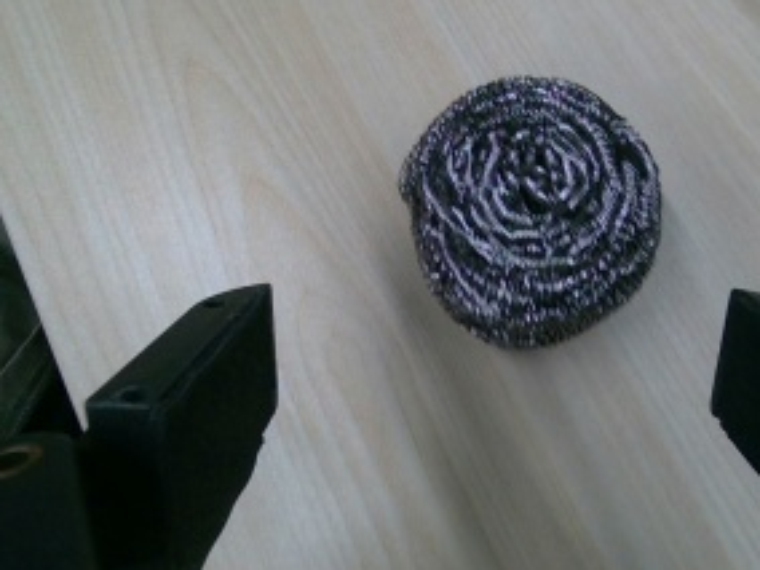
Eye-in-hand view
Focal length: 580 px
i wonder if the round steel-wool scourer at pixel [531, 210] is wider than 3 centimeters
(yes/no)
Yes.
